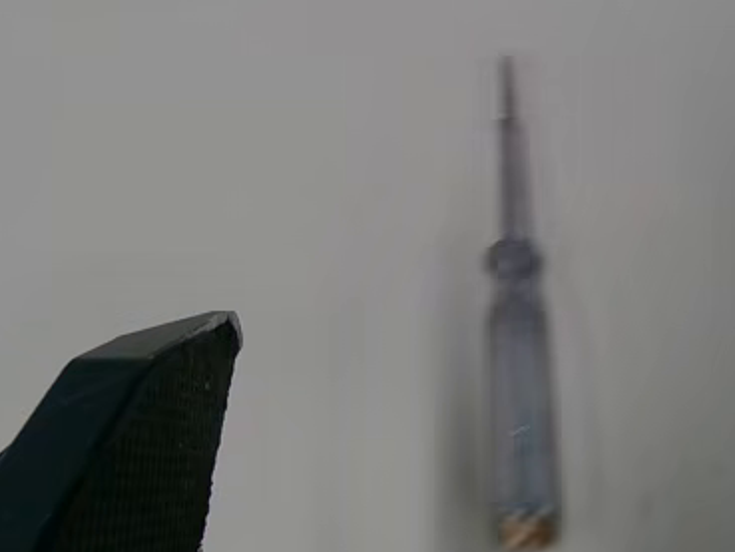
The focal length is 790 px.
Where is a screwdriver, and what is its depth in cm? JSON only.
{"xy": [524, 453], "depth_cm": 16.4}
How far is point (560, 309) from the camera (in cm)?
17.8
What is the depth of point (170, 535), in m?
0.077
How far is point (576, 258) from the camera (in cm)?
18.3
